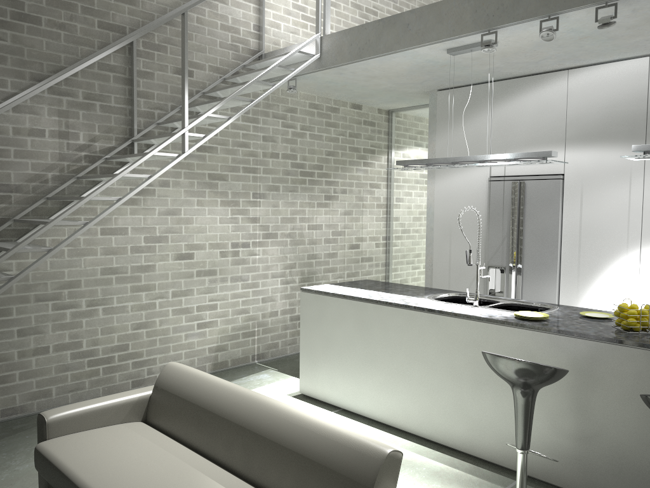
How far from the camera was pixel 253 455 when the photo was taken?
2716 mm

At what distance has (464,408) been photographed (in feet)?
12.7

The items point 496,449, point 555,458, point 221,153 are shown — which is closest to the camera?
point 555,458

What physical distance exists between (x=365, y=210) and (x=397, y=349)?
127 inches

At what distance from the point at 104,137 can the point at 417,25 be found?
9.14 feet

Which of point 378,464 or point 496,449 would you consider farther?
point 496,449

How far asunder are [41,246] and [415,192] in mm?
4632

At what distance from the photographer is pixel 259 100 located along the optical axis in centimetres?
483

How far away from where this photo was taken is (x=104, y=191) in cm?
486

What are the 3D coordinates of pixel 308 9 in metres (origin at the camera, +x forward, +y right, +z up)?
(6.38, -0.19, 2.66)

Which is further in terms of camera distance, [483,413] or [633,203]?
[633,203]

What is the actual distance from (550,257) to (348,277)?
8.46 ft

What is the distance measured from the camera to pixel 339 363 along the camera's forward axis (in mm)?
4722

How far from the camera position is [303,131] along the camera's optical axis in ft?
21.1

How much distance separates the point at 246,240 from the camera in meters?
5.95

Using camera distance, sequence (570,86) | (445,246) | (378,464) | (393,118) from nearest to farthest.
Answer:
(378,464) < (570,86) < (445,246) < (393,118)

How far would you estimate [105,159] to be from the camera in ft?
15.7

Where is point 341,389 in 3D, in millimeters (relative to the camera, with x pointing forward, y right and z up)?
(4718, 136, -1221)

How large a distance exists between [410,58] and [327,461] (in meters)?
3.63

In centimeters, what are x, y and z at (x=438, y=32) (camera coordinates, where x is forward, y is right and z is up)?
(438, 88, 165)

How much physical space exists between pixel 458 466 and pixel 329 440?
1.64 m

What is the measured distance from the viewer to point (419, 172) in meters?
7.16

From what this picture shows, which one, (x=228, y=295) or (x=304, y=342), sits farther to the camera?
(x=228, y=295)
